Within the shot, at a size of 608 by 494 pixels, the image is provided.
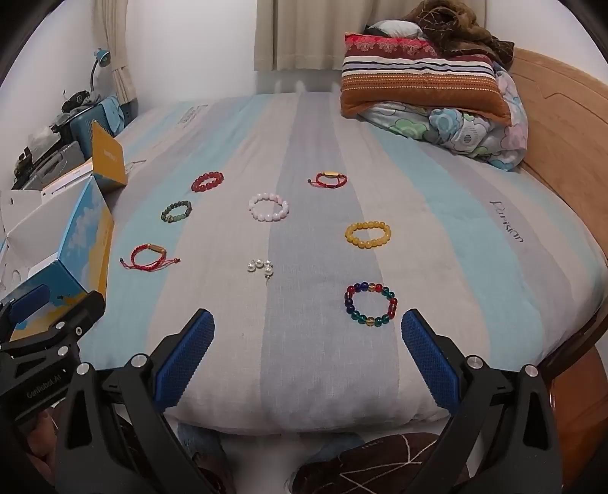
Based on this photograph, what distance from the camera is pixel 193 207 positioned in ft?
1.292

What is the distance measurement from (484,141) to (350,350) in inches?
32.93

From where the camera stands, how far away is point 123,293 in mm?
259

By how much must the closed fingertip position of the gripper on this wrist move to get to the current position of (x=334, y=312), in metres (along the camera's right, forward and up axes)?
(0.028, 0.136, -0.038)

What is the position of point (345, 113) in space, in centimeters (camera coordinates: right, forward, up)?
(14.6, 84.2, 55.4)

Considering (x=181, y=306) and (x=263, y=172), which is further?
(x=263, y=172)

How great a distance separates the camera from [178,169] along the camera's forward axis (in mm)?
520

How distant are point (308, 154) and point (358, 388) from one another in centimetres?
53.7

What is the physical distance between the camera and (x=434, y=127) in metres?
0.688

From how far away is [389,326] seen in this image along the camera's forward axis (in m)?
0.251

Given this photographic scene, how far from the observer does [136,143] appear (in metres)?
0.729

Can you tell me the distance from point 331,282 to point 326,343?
8.1 centimetres

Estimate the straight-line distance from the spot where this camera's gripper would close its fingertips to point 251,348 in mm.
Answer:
138

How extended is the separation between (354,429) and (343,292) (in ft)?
0.581

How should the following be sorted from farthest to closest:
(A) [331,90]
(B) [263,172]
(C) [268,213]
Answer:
1. (A) [331,90]
2. (B) [263,172]
3. (C) [268,213]

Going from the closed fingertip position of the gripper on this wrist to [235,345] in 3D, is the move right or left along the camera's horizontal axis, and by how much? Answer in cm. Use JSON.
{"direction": "left", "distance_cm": 8.2}

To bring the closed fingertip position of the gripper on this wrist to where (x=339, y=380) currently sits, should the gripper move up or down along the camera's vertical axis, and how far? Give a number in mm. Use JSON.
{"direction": "down", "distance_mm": 99}

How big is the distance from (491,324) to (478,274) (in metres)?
0.088

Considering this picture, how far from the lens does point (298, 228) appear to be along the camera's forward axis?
358mm

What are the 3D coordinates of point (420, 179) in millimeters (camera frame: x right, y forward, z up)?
(261, 495, 163)

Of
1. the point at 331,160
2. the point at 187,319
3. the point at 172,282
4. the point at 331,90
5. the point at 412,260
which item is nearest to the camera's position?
the point at 187,319

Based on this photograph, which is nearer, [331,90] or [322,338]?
[322,338]

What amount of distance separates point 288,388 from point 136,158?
86.4 cm

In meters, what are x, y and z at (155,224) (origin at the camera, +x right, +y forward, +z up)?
(-0.280, 0.358, 0.043)

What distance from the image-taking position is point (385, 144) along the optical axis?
2.185 ft

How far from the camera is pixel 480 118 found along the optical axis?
54.9 cm

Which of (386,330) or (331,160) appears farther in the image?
(331,160)
